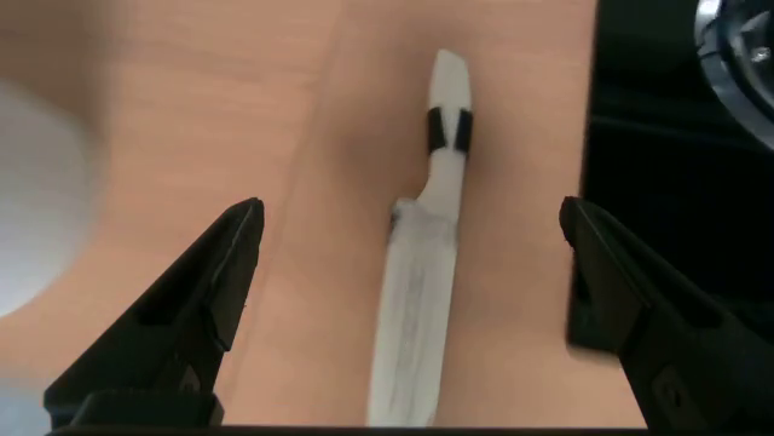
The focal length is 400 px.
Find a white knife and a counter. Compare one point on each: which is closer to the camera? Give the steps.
White knife: pixel (417, 303), depth ≈ 25.4 cm
Counter: pixel (242, 73), depth ≈ 32.4 cm
Depths: 25.4 < 32.4
Closer to the camera: white knife
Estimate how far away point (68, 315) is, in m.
0.272
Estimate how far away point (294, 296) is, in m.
0.272
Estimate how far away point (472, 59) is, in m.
0.319
